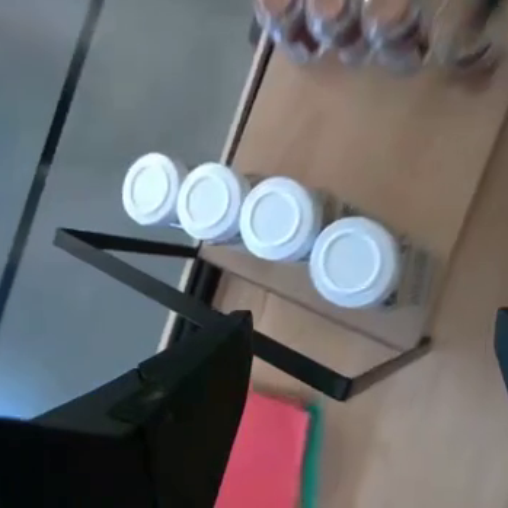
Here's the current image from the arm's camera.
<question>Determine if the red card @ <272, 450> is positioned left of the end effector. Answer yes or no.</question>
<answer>Yes.</answer>
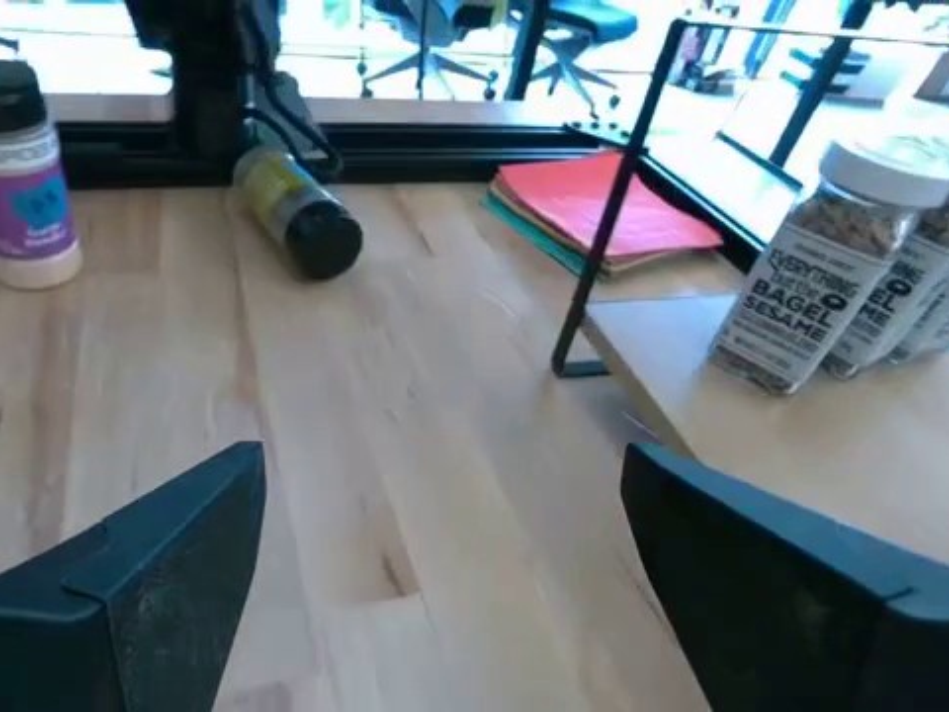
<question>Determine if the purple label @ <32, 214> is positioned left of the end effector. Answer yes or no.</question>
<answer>Yes.</answer>
